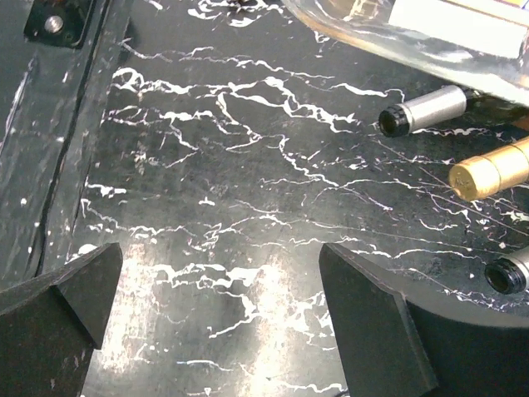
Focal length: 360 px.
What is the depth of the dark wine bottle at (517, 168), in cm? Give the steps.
Real size ≈ 2.7 cm
Edge pixels: (509, 145), (522, 182)
Size in pixels = √((522 - 509)² + (182 - 145)²) = 39 px
Distance = focal length × real size / size in pixels = 360 × 2.7 / 39 = 24.9 cm
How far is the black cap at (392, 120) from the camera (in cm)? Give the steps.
Real size ≈ 2.7 cm
Edge pixels: (389, 107), (397, 136)
Size in pixels = √((397 - 389)² + (136 - 107)²) = 30 px
Distance = focal length × real size / size in pixels = 360 × 2.7 / 30 = 32.4 cm
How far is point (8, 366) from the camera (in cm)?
7.3
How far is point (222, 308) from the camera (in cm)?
35.7
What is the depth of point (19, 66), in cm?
41.4
